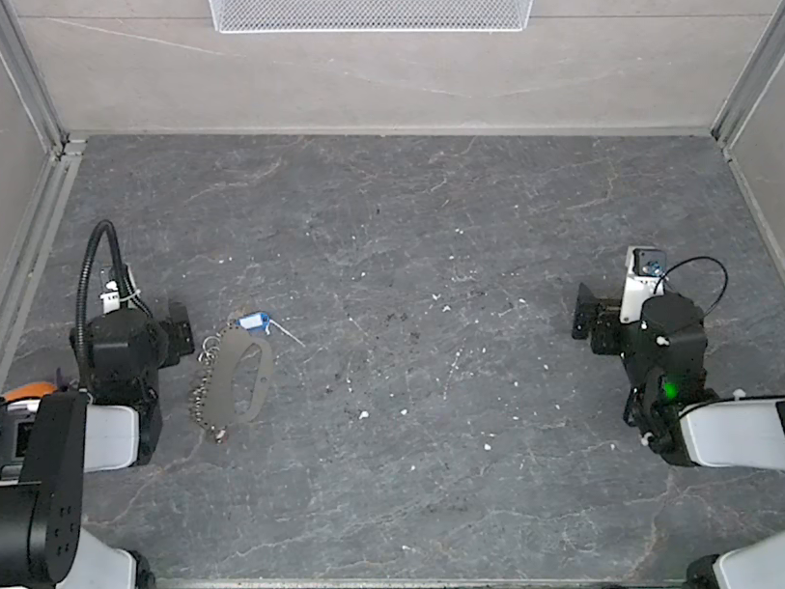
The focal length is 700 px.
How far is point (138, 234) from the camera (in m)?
1.102
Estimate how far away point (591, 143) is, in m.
1.224
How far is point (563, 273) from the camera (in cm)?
105.1
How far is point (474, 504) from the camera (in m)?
0.841
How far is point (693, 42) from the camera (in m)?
1.121
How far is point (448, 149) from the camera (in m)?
1.210
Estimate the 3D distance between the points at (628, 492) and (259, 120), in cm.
81.0
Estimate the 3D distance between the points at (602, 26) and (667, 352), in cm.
57.5
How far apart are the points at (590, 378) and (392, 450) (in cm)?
28.5
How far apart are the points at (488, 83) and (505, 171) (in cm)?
15.2
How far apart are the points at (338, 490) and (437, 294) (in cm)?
30.8
